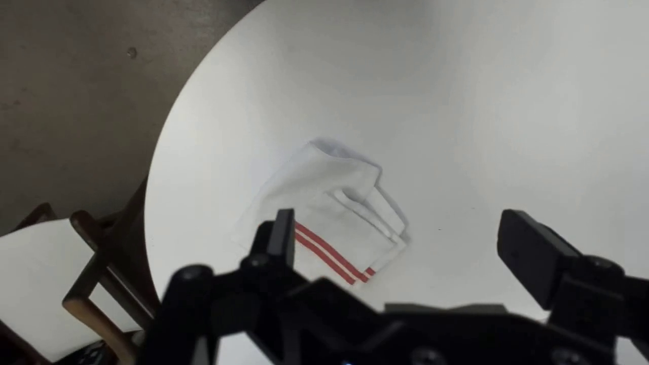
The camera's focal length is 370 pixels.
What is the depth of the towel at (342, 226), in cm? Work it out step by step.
Real span ≈ 22.1 cm
Endpoints: (267, 181), (393, 257)
Span in the image = sqrt((393 - 267)^2 + (257 - 181)^2) = 147 px
Distance from the camera = focal length * real span / span in the image = 370 * 22.1 / 147 = 55.6 cm
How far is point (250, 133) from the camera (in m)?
0.511
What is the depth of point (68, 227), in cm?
93.5
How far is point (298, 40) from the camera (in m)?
0.463
